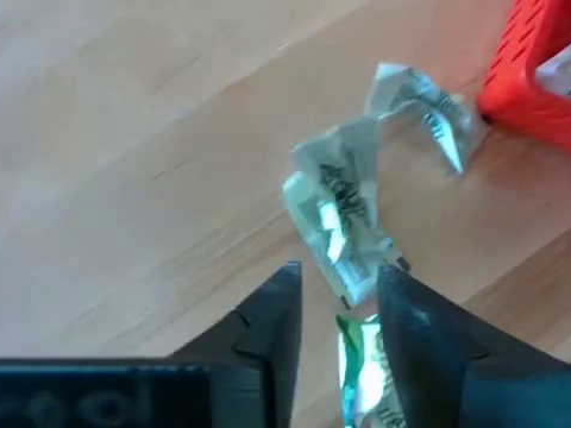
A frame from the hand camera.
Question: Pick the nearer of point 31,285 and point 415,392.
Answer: Point 415,392

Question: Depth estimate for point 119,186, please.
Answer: 16.0 cm

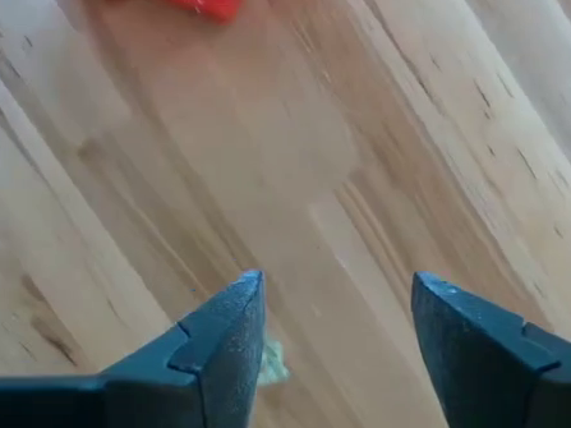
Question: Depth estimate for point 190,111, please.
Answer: 21.3 cm

